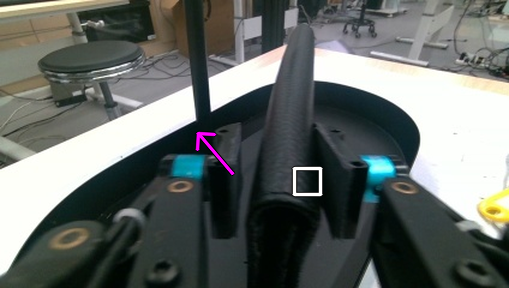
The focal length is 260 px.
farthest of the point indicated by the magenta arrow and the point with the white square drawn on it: point indicated by the magenta arrow
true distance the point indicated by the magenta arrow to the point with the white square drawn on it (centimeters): 14.2
